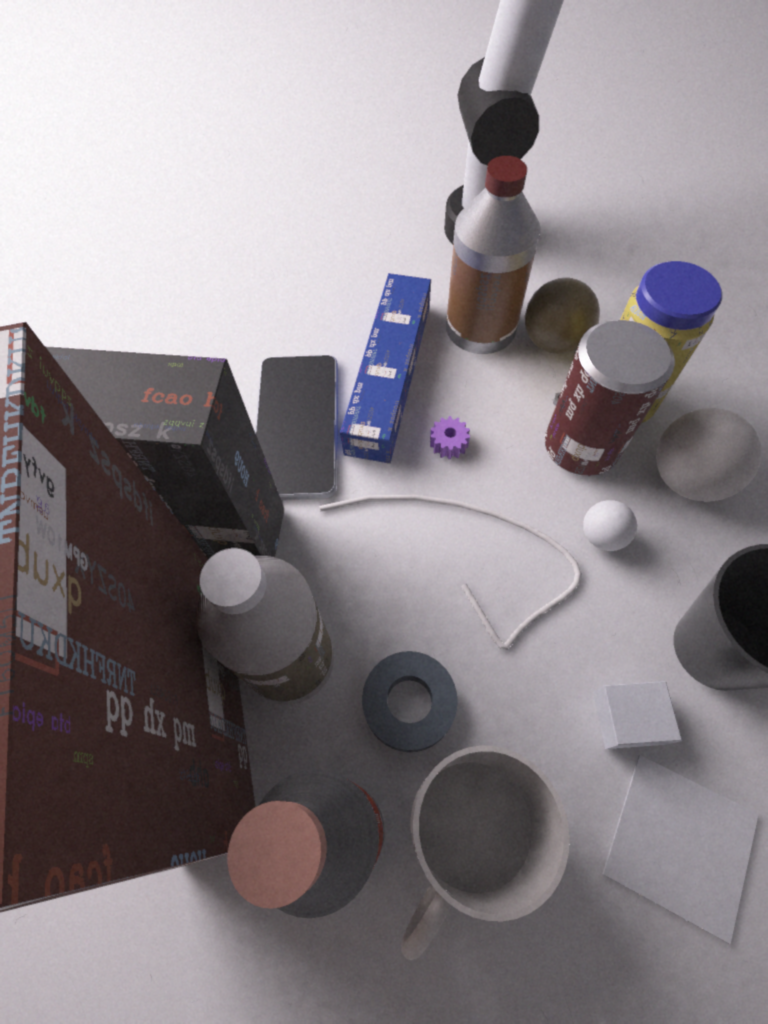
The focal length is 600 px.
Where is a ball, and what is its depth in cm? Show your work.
Pixel: (709, 454)
Edge pixels: (709, 408), (709, 500)
Apparent span = 500 - 408 = 92 px
True span ≈ 7.0 cm
Distance = focal length * true span / apparent span = 600 * 7.0 / 92 = 45.7 cm
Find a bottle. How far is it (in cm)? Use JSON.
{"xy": [299, 844], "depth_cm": 19.3}
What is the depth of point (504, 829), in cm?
39.4
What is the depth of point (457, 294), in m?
0.53
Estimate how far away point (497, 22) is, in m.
0.48
